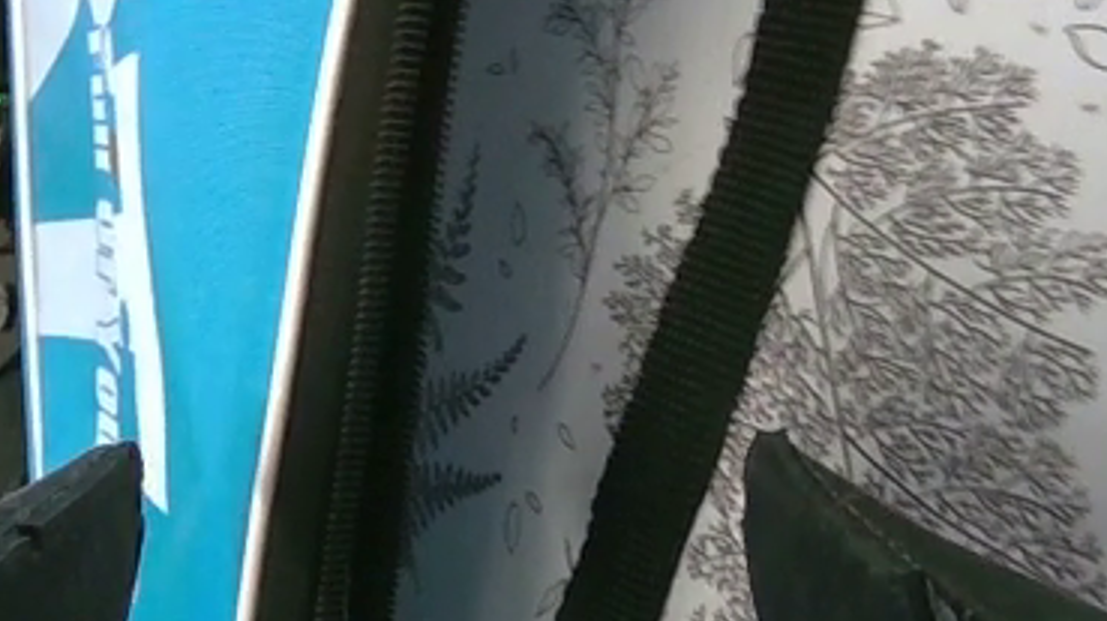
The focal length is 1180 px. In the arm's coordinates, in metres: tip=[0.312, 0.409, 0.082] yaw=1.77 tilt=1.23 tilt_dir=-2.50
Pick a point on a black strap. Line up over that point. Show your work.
Black strap: at (688, 406)
Going straight down, the gripper lands at: (749, 472)
Offset right in the image ≈ -0.010 m
Offset up in the image ≈ 0.011 m
Image right, in the arm's axes = (cos(yaw), sin(yaw)) = (cos(1.77), sin(1.77)) = (-0.198, 0.980)
Image up, in the arm's axes = (-sin(yaw), cos(yaw)) = (-0.980, -0.198)
Move = offset right × image right + offset up × image up = -0.010 × (-0.198, 0.980) + 0.011 × (-0.980, -0.198) = (-0.009, -0.012) m
Goal = tip + move = (0.312, 0.409) + (-0.009, -0.012) = (0.303, 0.397) m
Length of the move = √((-0.009)² + (-0.012)²) = 0.015 m
Lined up before moving (within 0.02 m)? 0.015 < 0.02, so yes
